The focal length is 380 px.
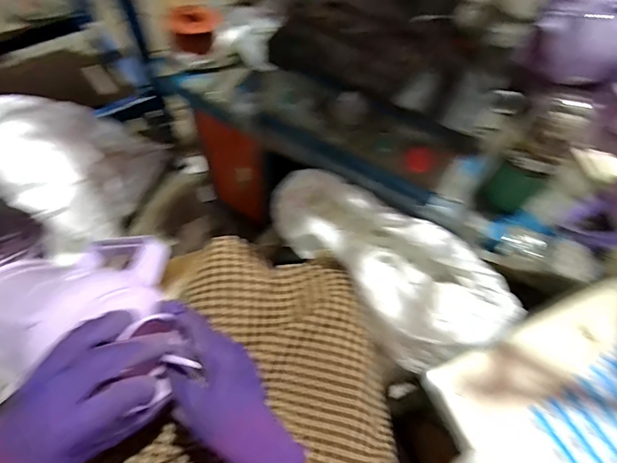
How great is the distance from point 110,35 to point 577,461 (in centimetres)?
174.3

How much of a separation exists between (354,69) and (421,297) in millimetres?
351

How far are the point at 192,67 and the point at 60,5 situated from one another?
3.826ft

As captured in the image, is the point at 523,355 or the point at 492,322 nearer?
the point at 523,355

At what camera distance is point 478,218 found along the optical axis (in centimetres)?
61.9

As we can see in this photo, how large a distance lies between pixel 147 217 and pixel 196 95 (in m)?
0.66

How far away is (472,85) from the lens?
21.43 inches

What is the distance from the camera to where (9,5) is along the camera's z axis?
4.293 feet

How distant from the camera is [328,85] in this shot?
1.901 ft

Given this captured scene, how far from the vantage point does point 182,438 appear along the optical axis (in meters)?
0.42

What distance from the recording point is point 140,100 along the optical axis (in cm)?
113.7

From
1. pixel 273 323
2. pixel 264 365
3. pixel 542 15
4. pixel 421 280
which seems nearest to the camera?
pixel 264 365

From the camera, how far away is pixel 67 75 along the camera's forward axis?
1396 mm

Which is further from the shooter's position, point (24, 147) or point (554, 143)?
point (24, 147)

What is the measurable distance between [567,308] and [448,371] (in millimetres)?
201

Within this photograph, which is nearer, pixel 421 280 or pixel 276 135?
pixel 421 280

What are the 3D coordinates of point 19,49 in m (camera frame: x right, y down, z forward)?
(-0.957, -0.603, 1.252)

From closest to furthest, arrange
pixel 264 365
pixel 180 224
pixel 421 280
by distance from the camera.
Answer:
pixel 264 365 → pixel 421 280 → pixel 180 224

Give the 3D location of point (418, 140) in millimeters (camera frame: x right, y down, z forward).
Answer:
(169, -140, 581)

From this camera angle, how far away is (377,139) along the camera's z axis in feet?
1.99

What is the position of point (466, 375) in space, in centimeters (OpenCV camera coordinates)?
(20.6, 18.7, 49.5)

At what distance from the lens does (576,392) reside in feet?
1.57

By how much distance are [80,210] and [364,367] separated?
573 mm
